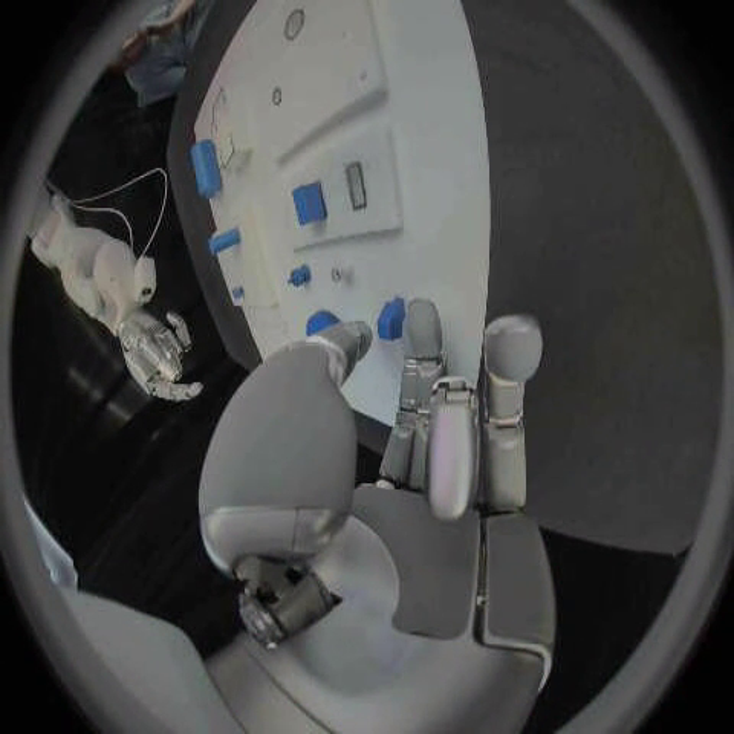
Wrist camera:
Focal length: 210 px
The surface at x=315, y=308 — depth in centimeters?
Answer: 22.0 centimetres
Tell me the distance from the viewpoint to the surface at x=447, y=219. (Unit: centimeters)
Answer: 10.5 centimetres
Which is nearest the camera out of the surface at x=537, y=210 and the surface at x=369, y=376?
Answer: The surface at x=537, y=210
